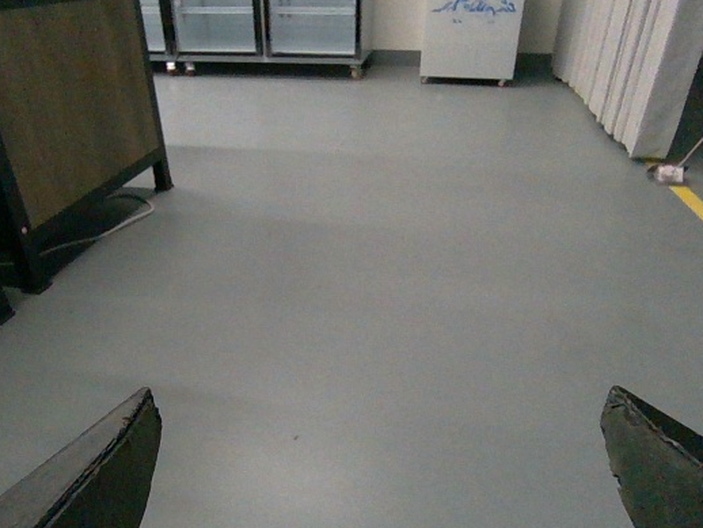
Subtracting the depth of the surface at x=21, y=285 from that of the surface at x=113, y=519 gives -1129 millimeters.
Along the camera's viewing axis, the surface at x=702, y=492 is 77 millimeters out.
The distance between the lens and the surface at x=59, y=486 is 69 millimeters.
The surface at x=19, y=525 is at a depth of 63 millimeters.
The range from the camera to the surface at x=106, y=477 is 77 millimeters.
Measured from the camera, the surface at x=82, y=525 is 71 millimeters away.
